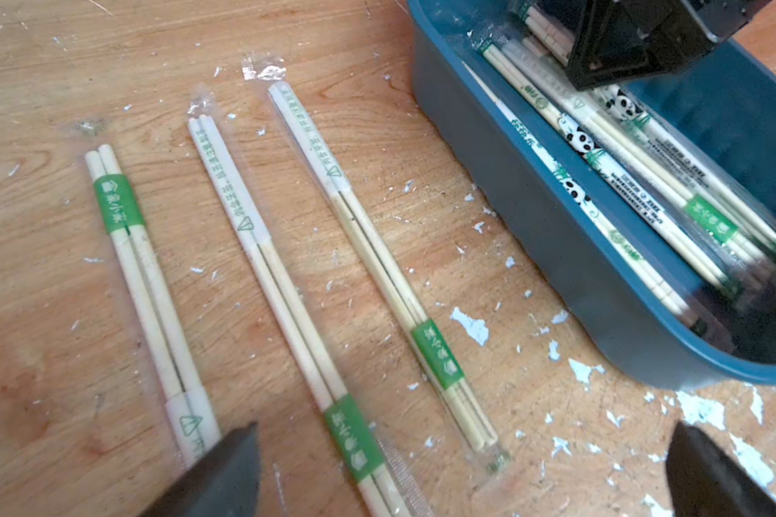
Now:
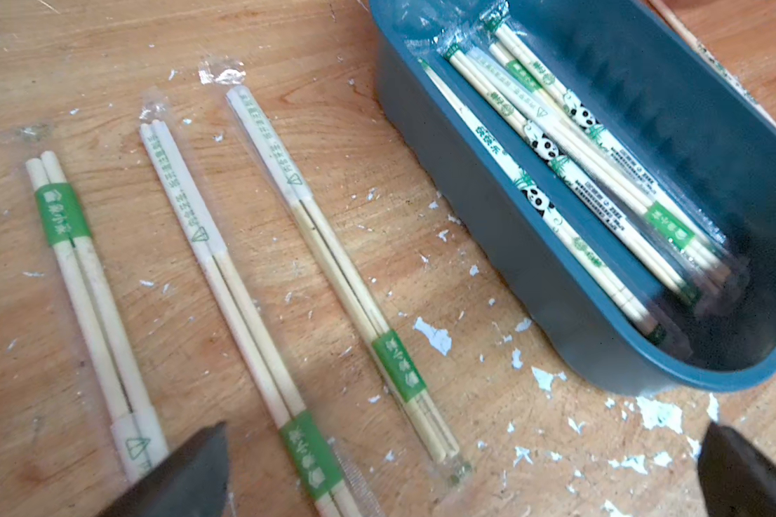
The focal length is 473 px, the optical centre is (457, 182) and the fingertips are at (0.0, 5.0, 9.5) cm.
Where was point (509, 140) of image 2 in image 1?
[544, 132]
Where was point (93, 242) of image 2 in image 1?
[147, 230]
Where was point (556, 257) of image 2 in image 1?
[596, 246]
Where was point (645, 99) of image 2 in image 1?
[682, 92]
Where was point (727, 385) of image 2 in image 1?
[774, 378]
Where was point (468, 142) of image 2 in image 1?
[504, 133]
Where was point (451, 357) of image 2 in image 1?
[488, 347]
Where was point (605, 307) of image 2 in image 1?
[646, 297]
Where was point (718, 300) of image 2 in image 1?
[761, 296]
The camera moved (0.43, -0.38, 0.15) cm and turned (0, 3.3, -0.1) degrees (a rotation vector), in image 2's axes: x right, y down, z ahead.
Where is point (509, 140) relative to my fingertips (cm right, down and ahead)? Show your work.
Match in image 1: (544, 132)
Lens distortion: small
Without the rotation = (544, 132) rotated by (0, -3.3, 0.1) degrees = (516, 133)
Disparity in x = 516 − 509 = 7 px, too small to triangulate
Depth ≈ 28.6 cm
Right of the camera = (x − centre x) × depth ÷ focal length = (509 − 457) × 28.6 ÷ 473 = 3.1 cm
Down from the camera = (y − centre y) × depth ÷ focal length = (140 − 182) × 28.6 ÷ 473 = -2.5 cm
From the fingertips = (right, down, depth) − fingertips = (3.1, -2.5, 28.6) − (0.0, 5.0, 9.5) = (3.1, -7.5, 19.1) cm
Between the fingers? no
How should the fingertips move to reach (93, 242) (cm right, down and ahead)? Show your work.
Match in image 1: (147, 230)
Lens distortion: small
Without the rotation = (147, 230) rotated by (0, -3.3, 0.1) degrees = (106, 231)
Disparity in x = 106 − 93 = 13 px
Pixels from centre = 106 − 457 = -351 px
Depth = (focal length × move right − pixels from centre × move ahead) ÷ disparity = (473 × 0.43 − (-351) × 0.15) ÷ 13 = (203.39 − (-52.65)) ÷ 13 = 256.04 ÷ 13 = 19.7 cm
Right of the camera ≈ -15.3 cm
Down from the camera ≈ 2.4 cm
From the fingertips = (right, down, depth) − fingertips = (-15.3, 2.4, 19.7) − (0.0, 5.0, 9.5) = (-15.3, -2.6, 10.2) cm
Between the fingers? no
